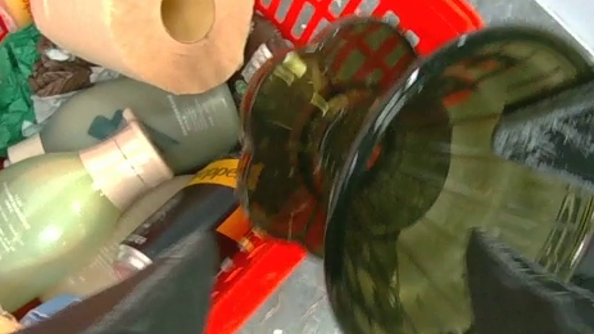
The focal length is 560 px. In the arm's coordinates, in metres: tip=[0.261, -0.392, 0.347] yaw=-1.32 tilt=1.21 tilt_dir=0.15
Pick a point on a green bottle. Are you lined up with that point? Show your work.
Green bottle: pixel (37, 215)
Where the gripper would land if lowered vertically: (341, 241)
Error right in the picture ≈ -0.134 m
Error up in the picture ≈ 0.053 m
Picture right, in the arm's axes = (cos(yaw), sin(yaw)) = (cos(-1.32), sin(-1.32)) = (0.248, -0.969)
Picture up, in the arm's axes = (-sin(yaw), cos(yaw)) = (0.969, 0.248)
Move = error right · picture right + error up · picture up = -0.134 · (0.248, -0.969) + 0.053 · (0.969, 0.248) = (0.018, 0.143) m
Goal = tip + move = (0.261, -0.392) + (0.018, 0.143) = (0.279, -0.249) m
Distance to move = √(0.018² + 0.143²) = 0.144 m
Lined up (within 0.02 m)? 0.144 ≥ 0.02, so no
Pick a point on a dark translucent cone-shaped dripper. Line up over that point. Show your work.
Dark translucent cone-shaped dripper: pixel (397, 163)
Where the gripper would land if lowered vertically: (341, 241)
Error right in the picture ≈ 0.030 m
Error up in the picture ≈ 0.036 m
Picture right, in the arm's axes = (cos(yaw), sin(yaw)) = (cos(-1.32), sin(-1.32)) = (0.248, -0.969)
Picture up, in the arm's axes = (-sin(yaw), cos(yaw)) = (0.969, 0.248)
Move = error right · picture right + error up · picture up = 0.030 · (0.248, -0.969) + 0.036 · (0.969, 0.248) = (0.042, -0.020) m
Goal = tip + move = (0.261, -0.392) + (0.042, -0.020) = (0.303, -0.412) m
Distance to move = √(0.042² + (-0.020)²) = 0.047 m
Already lined up (within 0.02 m)? 0.047 ≥ 0.02, so no
